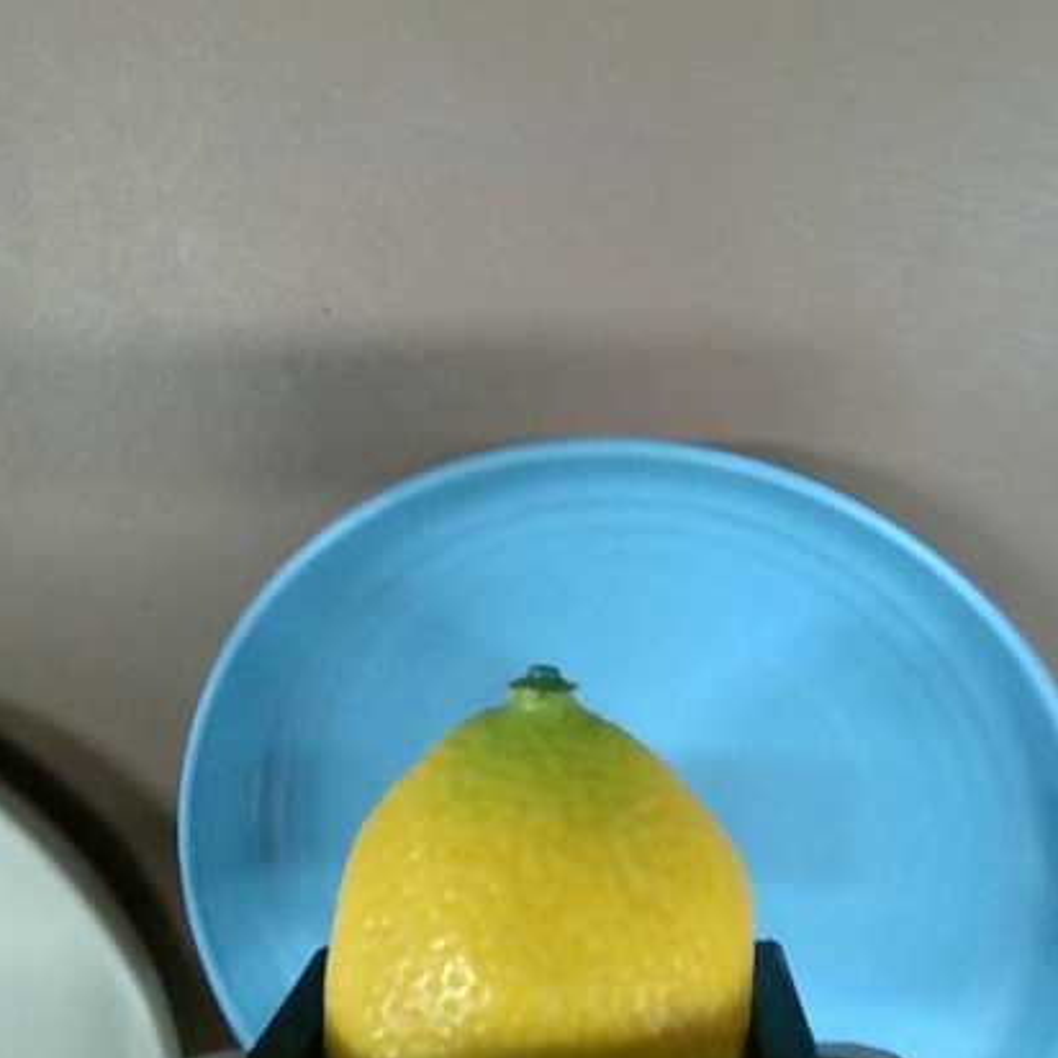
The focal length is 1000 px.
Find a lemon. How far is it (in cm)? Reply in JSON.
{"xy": [543, 974], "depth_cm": 10.8}
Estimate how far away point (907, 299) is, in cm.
19.0
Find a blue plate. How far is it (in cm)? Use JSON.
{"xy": [894, 745], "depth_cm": 20.1}
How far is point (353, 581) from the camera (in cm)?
19.9
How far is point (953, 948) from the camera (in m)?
0.208
